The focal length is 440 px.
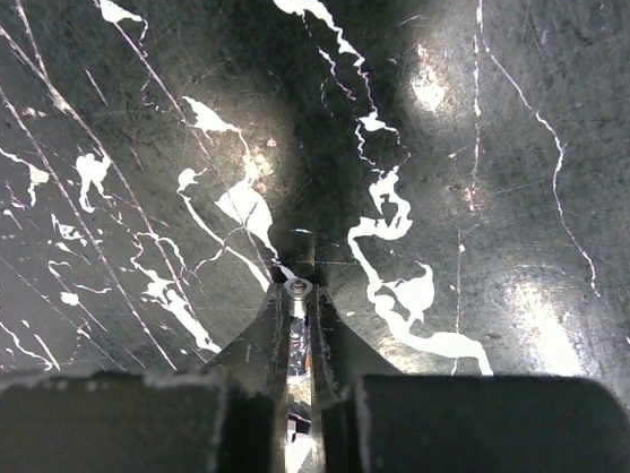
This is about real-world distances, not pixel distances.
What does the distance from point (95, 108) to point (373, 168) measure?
8.0 cm

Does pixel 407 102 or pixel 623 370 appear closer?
pixel 407 102

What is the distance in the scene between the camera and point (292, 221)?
5.41 inches

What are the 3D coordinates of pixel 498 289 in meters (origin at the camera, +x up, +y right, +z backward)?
(-0.017, 0.060, -0.145)

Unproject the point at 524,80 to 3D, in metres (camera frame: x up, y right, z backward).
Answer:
(0.039, 0.053, -0.112)

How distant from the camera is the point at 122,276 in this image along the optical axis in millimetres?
153

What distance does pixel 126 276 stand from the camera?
153mm

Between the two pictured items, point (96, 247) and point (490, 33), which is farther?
point (96, 247)

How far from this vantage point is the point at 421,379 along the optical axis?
0.034 m

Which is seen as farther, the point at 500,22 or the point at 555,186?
the point at 555,186

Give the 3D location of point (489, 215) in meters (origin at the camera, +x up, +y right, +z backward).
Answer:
(0.006, 0.051, -0.132)

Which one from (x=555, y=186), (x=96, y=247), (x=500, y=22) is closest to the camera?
(x=500, y=22)

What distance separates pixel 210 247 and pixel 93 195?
40 mm

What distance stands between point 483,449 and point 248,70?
0.349 ft

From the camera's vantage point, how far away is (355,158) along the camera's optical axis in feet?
0.412

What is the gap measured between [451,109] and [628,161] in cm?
5.1

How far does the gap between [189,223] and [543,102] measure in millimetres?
106

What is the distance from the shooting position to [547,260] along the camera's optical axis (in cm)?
13.8

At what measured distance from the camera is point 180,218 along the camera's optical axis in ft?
0.459

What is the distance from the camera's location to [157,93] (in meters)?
0.120

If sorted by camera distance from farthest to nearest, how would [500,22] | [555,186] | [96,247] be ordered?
[96,247] > [555,186] > [500,22]

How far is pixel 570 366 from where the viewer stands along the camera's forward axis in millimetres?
161
